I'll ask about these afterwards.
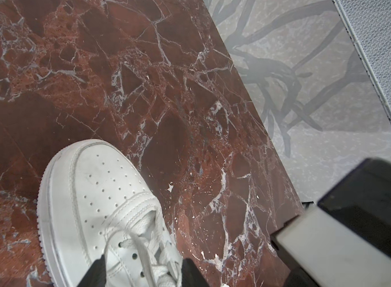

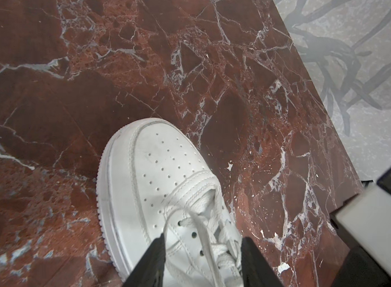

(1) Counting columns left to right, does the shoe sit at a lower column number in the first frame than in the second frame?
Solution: yes
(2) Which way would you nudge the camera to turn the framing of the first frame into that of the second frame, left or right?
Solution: left
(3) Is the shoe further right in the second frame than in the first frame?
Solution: yes
